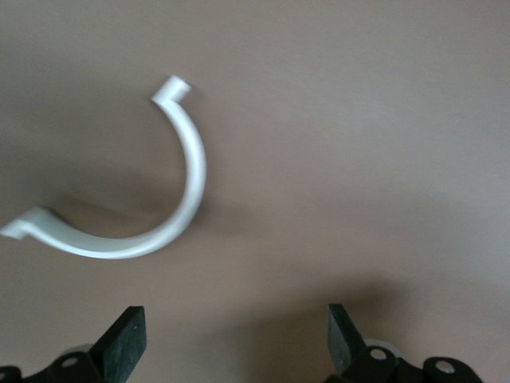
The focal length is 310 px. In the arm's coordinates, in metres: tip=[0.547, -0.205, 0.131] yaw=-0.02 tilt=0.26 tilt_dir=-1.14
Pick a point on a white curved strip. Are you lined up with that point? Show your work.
White curved strip: pixel (37, 223)
Going straight down, the gripper lands at: (229, 216)
Error right in the image ≈ -0.162 m
Error up in the image ≈ 0.011 m (measured in the arm's xy plane; from this camera angle, the point appears below the landing spot)
Image right, in the arm's axes = (cos(yaw), sin(yaw)) = (cos(-0.02), sin(-0.02)) = (1.000, -0.020)
Image up, in the arm's axes = (-sin(yaw), cos(yaw)) = (0.020, 1.000)
Move = error right · image right + error up · image up = -0.162 · (1.000, -0.020) + 0.011 · (0.020, 1.000) = (-0.162, 0.014) m
New position = tip + move = (0.547, -0.205) + (-0.162, 0.014) = (0.385, -0.191) m
Distance to move = √((-0.162)² + 0.014²) = 0.163 m
Lined up (within 0.02 m)? 0.163 ≥ 0.02, so no
